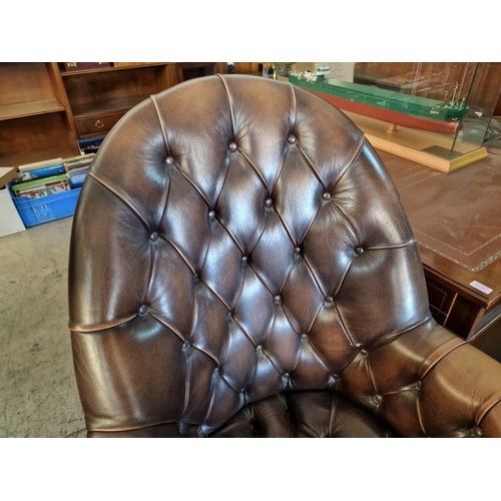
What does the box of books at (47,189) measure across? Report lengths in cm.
approximately 42 cm
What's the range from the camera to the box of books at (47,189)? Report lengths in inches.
approximately 87 in
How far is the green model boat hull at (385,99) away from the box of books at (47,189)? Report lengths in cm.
approximately 155 cm
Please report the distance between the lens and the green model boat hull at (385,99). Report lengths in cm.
approximately 173 cm
